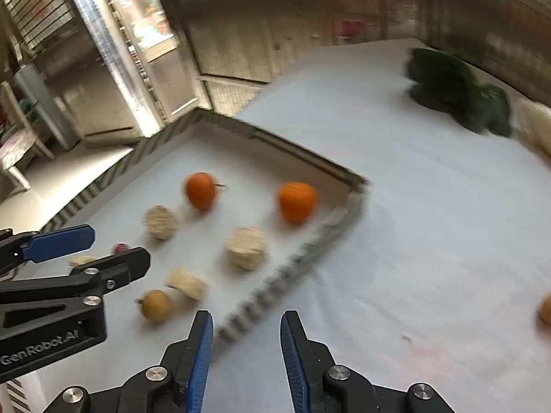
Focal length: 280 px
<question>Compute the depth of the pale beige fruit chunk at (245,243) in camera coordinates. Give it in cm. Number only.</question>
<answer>20.2</answer>
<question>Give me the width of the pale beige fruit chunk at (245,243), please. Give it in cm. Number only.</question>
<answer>3.0</answer>
